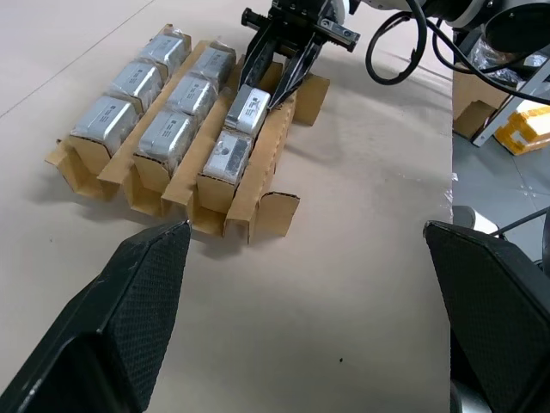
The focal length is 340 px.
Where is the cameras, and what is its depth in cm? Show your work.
Position in the image: (176, 107)
Edges: (177, 86), (211, 106)
Size in the image = sqrt((211 - 177)**2 + (106 - 86)**2) = 39 px
Real size ~ 2.9 cm
Distance = focal length * real size / size in the image = 340 * 2.9 / 39 = 25.3 cm
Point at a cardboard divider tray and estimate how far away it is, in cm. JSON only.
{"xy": [262, 176], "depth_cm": 23.5}
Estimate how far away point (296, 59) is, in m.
0.27
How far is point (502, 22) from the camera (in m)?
0.31
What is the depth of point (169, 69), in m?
0.27
